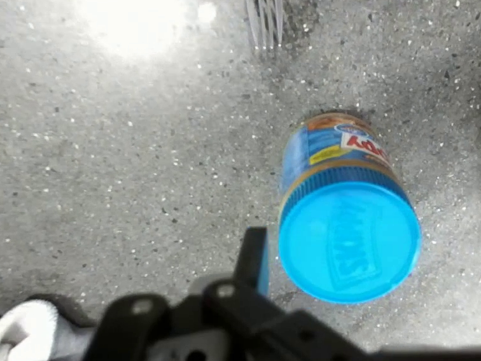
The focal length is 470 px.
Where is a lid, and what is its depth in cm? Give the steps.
Position in the image: (349, 240)
Endpoints: (278, 242), (420, 242)
Size in pixels = 420 - 278 = 142 px
Real size ≈ 6.9 cm
Depth = focal length × real size / size in pixels = 470 × 6.9 / 142 = 22.8 cm
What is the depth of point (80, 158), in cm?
34.2
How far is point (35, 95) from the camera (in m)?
0.32
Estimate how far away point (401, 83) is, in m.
0.32
